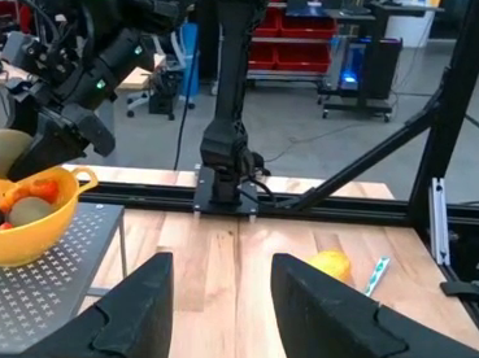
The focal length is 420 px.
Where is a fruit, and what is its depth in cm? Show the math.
Pixel: (31, 209)
Edges: (7, 218), (47, 202)
Size in the image = √((47 - 7)² + (218 - 202)²) = 43 px
Actual size ≈ 4.3 cm
Distance from the camera = focal length × actual size / size in the image = 420 × 4.3 / 43 = 42.0 cm
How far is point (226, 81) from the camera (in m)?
0.715
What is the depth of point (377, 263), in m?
0.689
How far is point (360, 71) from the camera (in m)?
4.006
